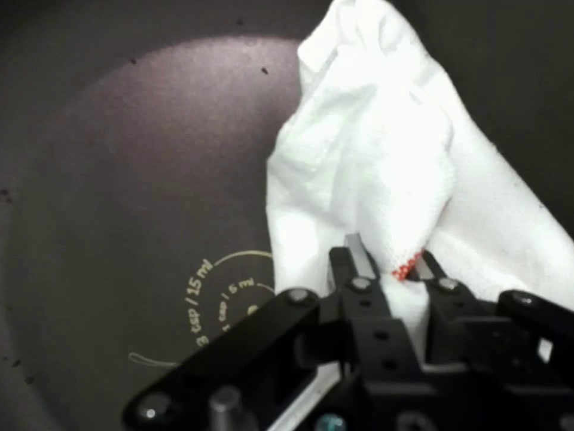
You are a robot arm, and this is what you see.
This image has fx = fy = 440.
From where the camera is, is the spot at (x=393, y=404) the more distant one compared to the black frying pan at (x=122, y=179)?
no
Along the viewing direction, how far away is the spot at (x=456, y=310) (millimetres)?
115
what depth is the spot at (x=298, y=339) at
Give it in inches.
4.5
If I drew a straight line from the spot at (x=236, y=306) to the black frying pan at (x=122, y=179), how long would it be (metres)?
0.075
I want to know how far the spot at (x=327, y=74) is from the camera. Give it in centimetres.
14.7
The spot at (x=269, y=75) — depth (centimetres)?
17.6
